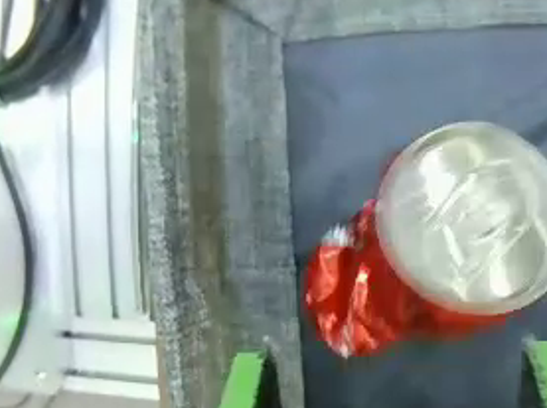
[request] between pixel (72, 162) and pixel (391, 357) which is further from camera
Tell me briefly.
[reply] Pixel (72, 162), it's more distant.
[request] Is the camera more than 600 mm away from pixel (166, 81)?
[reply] no
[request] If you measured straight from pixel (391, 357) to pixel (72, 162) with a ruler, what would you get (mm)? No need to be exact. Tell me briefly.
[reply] roughly 290 mm
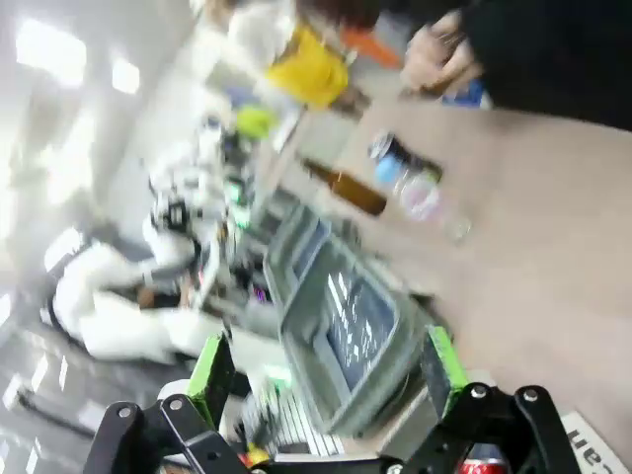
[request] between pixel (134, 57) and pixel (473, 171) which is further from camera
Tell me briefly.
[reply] Pixel (134, 57), it's more distant.
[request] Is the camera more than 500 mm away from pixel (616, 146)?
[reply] no
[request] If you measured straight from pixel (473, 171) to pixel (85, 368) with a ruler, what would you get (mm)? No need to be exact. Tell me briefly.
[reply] roughly 3326 mm
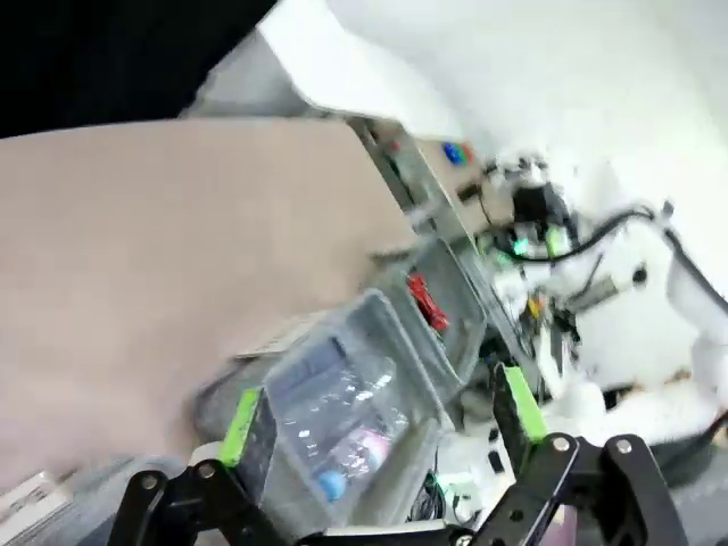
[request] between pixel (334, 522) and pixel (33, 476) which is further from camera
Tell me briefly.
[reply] Pixel (334, 522), it's more distant.
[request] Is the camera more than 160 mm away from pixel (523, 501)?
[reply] no
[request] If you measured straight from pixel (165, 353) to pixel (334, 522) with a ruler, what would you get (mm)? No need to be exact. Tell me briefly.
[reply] roughly 226 mm
